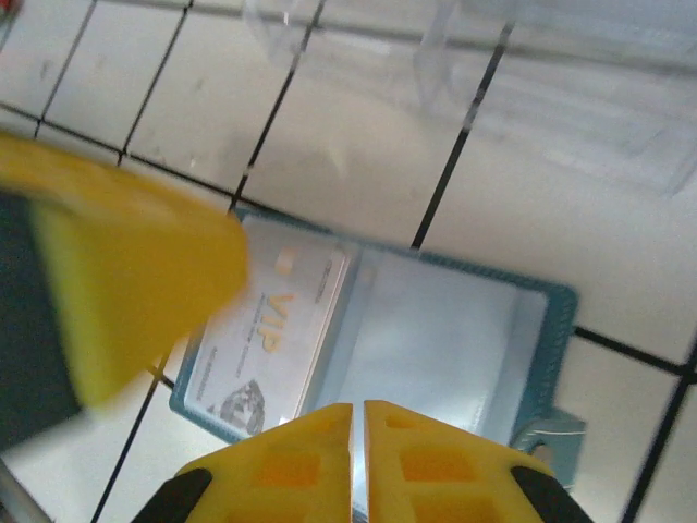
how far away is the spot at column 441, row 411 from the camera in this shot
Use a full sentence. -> Along the camera's viewing axis, the spot at column 441, row 411 is 15.3 centimetres out.
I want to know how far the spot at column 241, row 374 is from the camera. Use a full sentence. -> The camera is separated from the spot at column 241, row 374 by 18.8 centimetres.
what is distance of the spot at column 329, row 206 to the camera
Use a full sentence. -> The camera's distance to the spot at column 329, row 206 comes out to 19.8 centimetres.
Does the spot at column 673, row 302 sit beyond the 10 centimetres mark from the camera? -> yes
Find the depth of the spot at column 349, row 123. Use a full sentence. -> The camera is separated from the spot at column 349, row 123 by 20.3 centimetres.
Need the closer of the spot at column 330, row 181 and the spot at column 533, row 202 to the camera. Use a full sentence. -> The nearer to the camera, of the spot at column 330, row 181 and the spot at column 533, row 202, is the spot at column 533, row 202.
